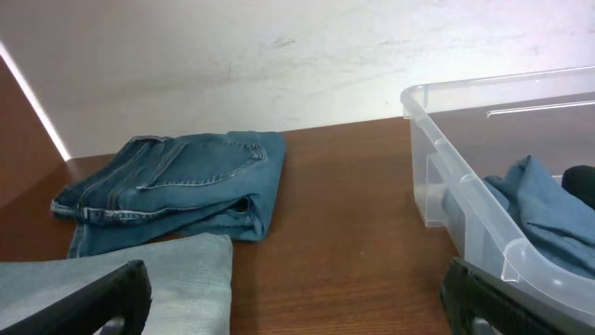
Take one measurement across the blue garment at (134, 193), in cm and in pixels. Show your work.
Actual size ≈ 29.3 cm
Edge pixels: (52, 202), (278, 180)
Apparent size = √((278 - 52)² + (202 - 180)²) = 227 px
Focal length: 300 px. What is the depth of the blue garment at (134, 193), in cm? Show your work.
Distance = focal length · actual size / apparent size = 300 · 29.3 / 227 = 38.7 cm
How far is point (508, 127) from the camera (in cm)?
35.0
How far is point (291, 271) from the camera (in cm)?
31.1
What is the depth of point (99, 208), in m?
0.371
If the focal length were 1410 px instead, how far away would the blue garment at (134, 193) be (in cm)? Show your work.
Distance = focal length · actual size / apparent size = 1410 · 29.3 / 227 = 182.0 cm
